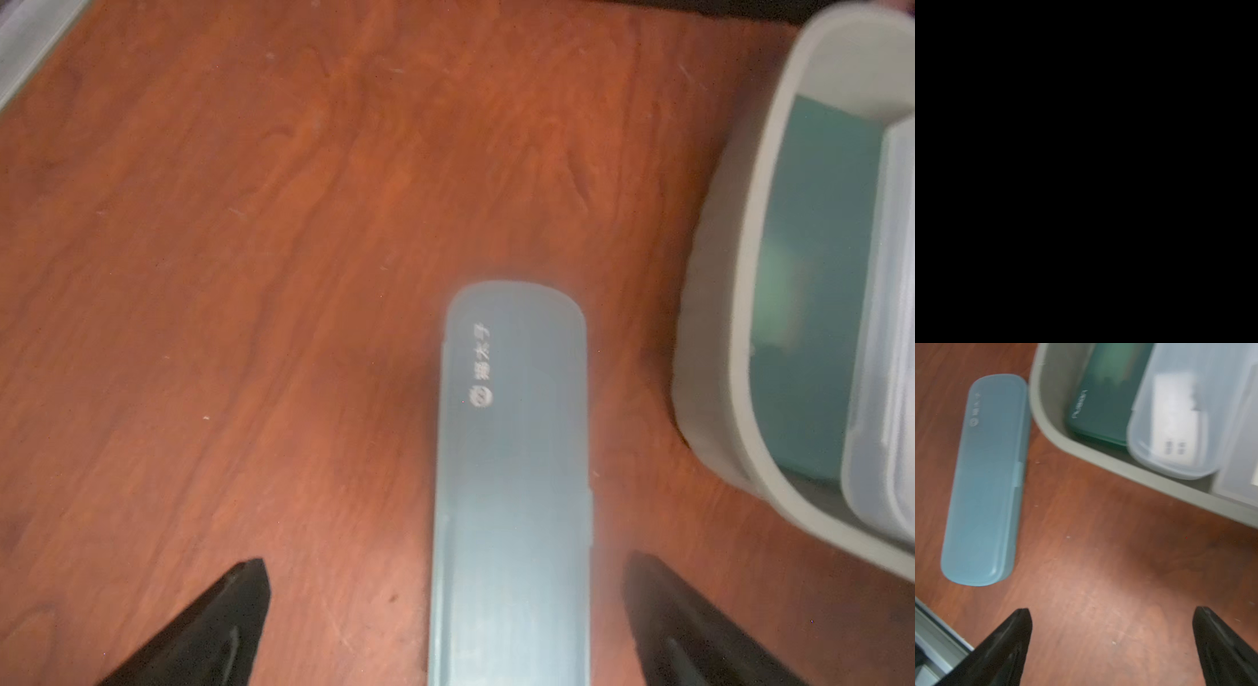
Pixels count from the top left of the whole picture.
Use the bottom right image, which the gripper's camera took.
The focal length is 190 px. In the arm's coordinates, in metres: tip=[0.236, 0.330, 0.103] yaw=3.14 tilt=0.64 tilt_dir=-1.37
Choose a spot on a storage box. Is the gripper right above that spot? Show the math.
Storage box: at (1048, 414)
Going straight down, the gripper lands at: (1129, 584)
Gap right in the picture ≈ -0.063 m
Gap up in the picture ≈ 0.134 m
Picture right, in the arm's axes = (cos(yaw), sin(yaw)) = (cos(3.14), sin(3.14)) = (-1.000, 0.002)
Picture up, in the arm's axes = (-sin(yaw), cos(yaw)) = (-0.002, -1.000)
Move = gap right × picture right + gap up × picture up = -0.063 × (-1.000, 0.002) + 0.134 × (-0.002, -1.000) = (0.063, -0.134) m
Target = tip + move = (0.236, 0.330) + (0.063, -0.134) = (0.299, 0.196) m
Length of the move = √(0.063² + (-0.134)²) = 0.148 m
Lined up (within 0.02 m)? 0.148 ≥ 0.02, so no
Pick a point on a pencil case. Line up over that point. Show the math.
Pencil case: at (985, 479)
Going straight down, the gripper lands at: (1129, 584)
Gap right in the picture ≈ -0.153 m
Gap up in the picture ≈ 0.097 m
Picture right, in the arm's axes = (cos(yaw), sin(yaw)) = (cos(3.14), sin(3.14)) = (-1.000, 0.002)
Picture up, in the arm's axes = (-sin(yaw), cos(yaw)) = (-0.002, -1.000)
Move = gap right × picture right + gap up × picture up = -0.153 × (-1.000, 0.002) + 0.097 × (-0.002, -1.000) = (0.153, -0.097) m
Target = tip + move = (0.236, 0.330) + (0.153, -0.097) = (0.389, 0.233) m
Length of the move = √(0.153² + (-0.097)²) = 0.181 m
Lined up to begin with (within 0.02 m)? 0.181 ≥ 0.02, so no
